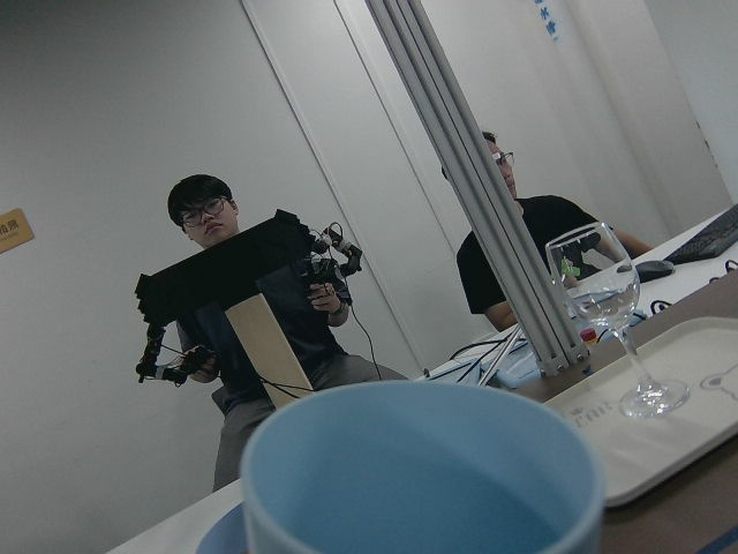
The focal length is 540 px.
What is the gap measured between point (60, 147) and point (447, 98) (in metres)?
2.355

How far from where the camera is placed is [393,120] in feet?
9.001

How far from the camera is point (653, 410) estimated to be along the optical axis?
1.765 feet

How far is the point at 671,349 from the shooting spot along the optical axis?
2.129ft

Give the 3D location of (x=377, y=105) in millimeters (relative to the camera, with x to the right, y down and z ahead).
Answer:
(40, -888, 2732)

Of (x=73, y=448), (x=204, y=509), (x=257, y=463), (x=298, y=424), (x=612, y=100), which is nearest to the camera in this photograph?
(x=257, y=463)

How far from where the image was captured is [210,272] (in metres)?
1.276

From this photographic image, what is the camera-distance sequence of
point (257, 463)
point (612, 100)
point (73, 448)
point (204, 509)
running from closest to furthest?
point (257, 463)
point (204, 509)
point (73, 448)
point (612, 100)

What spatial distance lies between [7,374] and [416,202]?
206.8 cm

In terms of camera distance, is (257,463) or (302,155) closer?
(257,463)

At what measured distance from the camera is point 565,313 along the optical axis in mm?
736

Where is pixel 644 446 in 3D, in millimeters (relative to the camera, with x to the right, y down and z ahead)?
(252, 153, 492)

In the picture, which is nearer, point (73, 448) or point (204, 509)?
point (204, 509)

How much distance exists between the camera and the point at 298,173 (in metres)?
2.659

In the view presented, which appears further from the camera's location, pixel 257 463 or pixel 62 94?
pixel 62 94

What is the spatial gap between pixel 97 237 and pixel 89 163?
0.346 m

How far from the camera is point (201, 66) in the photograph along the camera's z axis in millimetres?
2593

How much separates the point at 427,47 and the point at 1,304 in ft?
8.016

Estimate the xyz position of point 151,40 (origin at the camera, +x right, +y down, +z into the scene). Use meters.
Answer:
(-1.042, -1.142, 2.558)

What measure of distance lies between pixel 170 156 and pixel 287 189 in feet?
1.877

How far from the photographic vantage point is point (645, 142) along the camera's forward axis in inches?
100.61

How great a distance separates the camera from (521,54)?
285.3 centimetres

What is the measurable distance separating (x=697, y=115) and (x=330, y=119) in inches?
64.54
